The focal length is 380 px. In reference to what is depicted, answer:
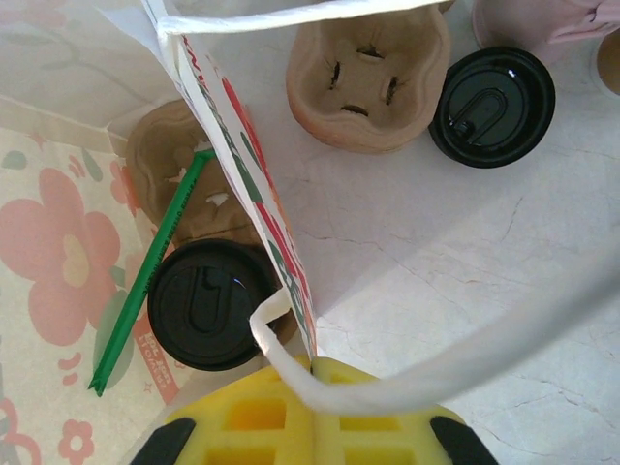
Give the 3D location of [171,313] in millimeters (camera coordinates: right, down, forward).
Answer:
(-88, 52, 250)

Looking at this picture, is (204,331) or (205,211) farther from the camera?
(205,211)

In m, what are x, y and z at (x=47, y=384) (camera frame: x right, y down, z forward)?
(-0.131, 0.076, 0.192)

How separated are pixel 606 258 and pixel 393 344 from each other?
0.670 feet

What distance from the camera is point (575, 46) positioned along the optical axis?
327mm

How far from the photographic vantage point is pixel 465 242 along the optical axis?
34.3 cm

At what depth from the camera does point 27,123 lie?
0.761 ft

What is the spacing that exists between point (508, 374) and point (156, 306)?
0.31m

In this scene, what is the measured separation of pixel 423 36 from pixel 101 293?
280 millimetres

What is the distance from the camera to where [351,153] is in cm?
34.4

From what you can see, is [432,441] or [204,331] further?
[204,331]

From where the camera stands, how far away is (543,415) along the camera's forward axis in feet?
1.14

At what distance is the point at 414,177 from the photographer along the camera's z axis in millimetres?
342

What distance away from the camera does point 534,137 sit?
0.963 ft

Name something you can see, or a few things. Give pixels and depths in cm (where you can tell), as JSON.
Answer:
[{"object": "white handle cord", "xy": [307, 387]}, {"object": "green straw", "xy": [156, 261]}, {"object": "takeout coffee", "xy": [207, 303], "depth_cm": 24.6}, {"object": "brown carrier", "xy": [179, 160], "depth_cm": 34.2}]

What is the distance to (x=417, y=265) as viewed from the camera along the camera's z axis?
13.64 inches

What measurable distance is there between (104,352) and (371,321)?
220 mm

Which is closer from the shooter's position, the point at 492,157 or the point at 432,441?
the point at 432,441
